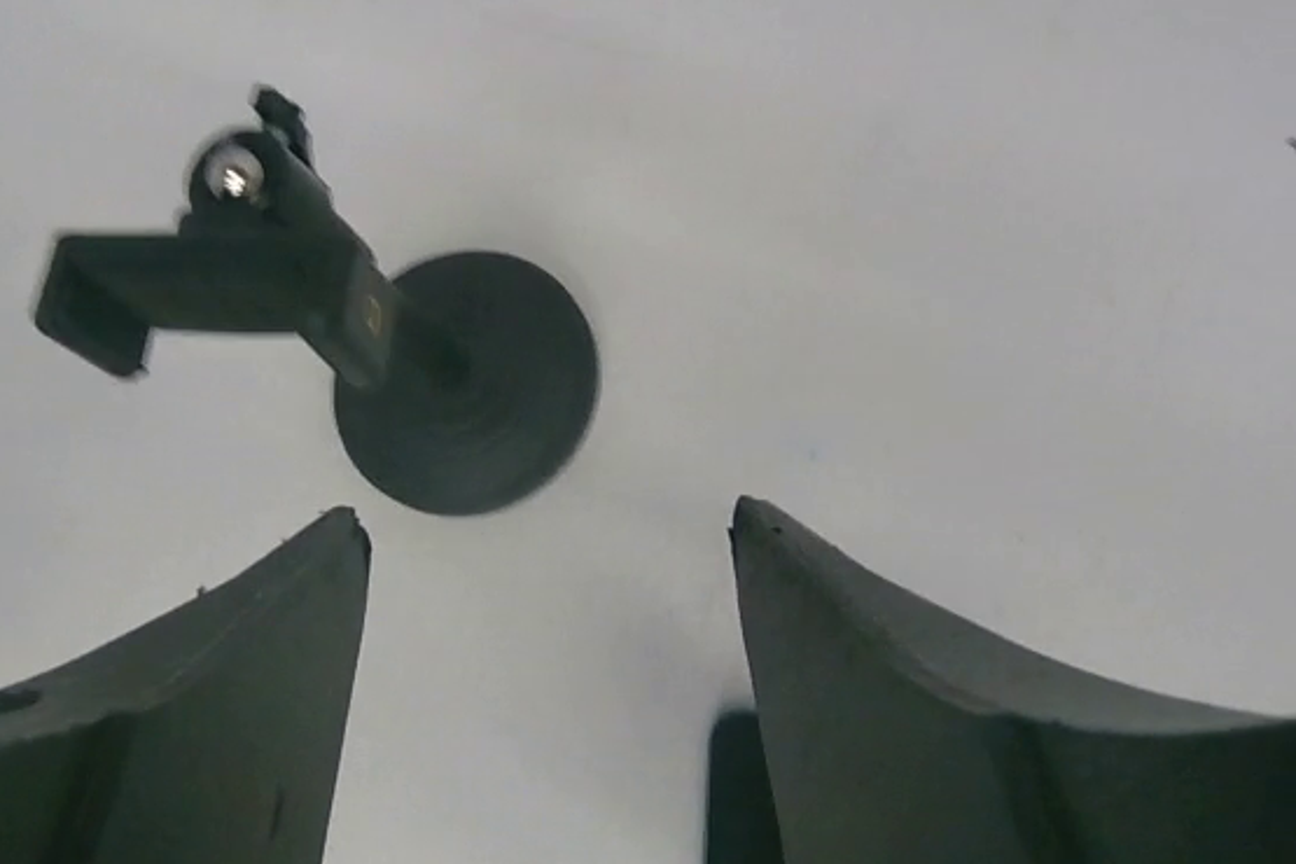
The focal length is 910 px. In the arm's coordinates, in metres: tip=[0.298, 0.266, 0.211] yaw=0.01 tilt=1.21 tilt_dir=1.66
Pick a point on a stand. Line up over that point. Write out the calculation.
Stand: pixel (468, 386)
Going straight down, the gripper lands at: (670, 627)
Offset right in the image ≈ -0.075 m
Offset up in the image ≈ 0.095 m
Image right, in the arm's axes = (cos(yaw), sin(yaw)) = (cos(0.01), sin(0.01)) = (1.000, 0.010)
Image up, in the arm's axes = (-sin(yaw), cos(yaw)) = (-0.010, 1.000)
Move = offset right × image right + offset up × image up = -0.075 × (1.000, 0.010) + 0.095 × (-0.010, 1.000) = (-0.076, 0.094) m
New position = tip + move = (0.298, 0.266) + (-0.076, 0.094) = (0.222, 0.360) m
Distance to move = √((-0.076)² + 0.094²) = 0.121 m
Lined up to begin with (within 0.02 m)? 0.121 ≥ 0.02, so no
